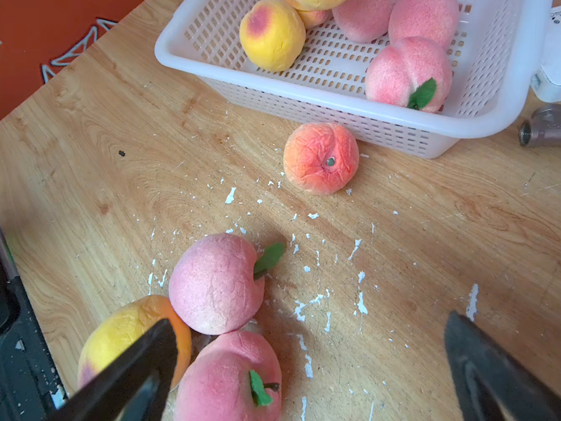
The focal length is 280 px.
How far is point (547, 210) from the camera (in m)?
0.245
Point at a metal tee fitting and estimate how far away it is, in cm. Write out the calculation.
Pixel: (548, 129)
Edges: (555, 146), (556, 104)
Apparent size = sqrt((556 - 555)^2 + (146 - 104)^2) = 42 px
Actual size: about 3.7 cm
Depth = focal length * actual size / apparent size = 280 * 3.7 / 42 = 24.7 cm
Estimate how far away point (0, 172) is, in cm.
43.3
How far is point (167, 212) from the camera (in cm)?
33.2
